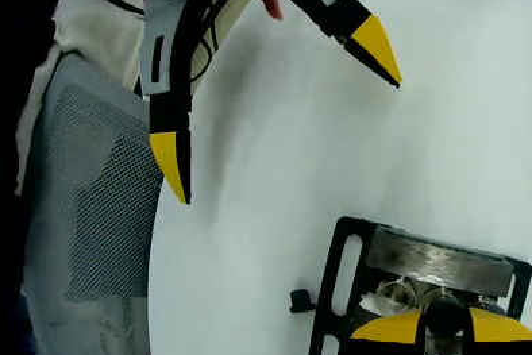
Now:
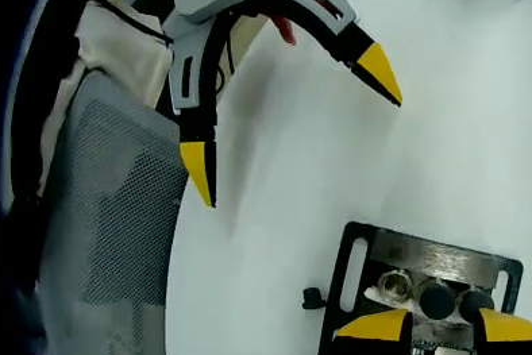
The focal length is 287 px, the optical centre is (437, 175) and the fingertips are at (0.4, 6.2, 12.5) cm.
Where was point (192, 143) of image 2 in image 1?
[162, 134]
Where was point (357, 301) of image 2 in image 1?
[350, 304]
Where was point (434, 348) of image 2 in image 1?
out of view
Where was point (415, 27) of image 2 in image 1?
[418, 3]
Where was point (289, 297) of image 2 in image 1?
[276, 300]
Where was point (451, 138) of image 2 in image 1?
[456, 125]
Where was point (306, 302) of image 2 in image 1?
[294, 305]
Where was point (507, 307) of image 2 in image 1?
[512, 313]
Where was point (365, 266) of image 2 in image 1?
[359, 267]
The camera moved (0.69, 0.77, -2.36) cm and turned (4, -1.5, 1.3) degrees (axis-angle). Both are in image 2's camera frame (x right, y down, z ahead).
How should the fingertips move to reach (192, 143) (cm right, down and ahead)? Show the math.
In image 1: (162, 134)
Lens distortion: too large to triangulate
Depth by eye ≈ 13.5 cm
Right of the camera ≈ -15.9 cm
Down from the camera ≈ -2.1 cm
From the fingertips = (right, down, depth) - fingertips = (-15.9, -2.1, 13.5) - (0.4, 6.2, 12.5) = (-16.3, -8.3, 1.0) cm
Is that point where the fingertips would close? no
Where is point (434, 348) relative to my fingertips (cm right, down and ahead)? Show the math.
In image 1: out of view, so can't triangulate
Depth by eye ≈ 15.7 cm
Right of the camera ≈ -0.2 cm
Down from the camera ≈ 10.9 cm
From the fingertips = (right, down, depth) - fingertips = (-0.2, 10.9, 15.7) - (0.4, 6.2, 12.5) = (-0.6, 4.7, 3.2) cm
Is that point where the fingertips would close? no
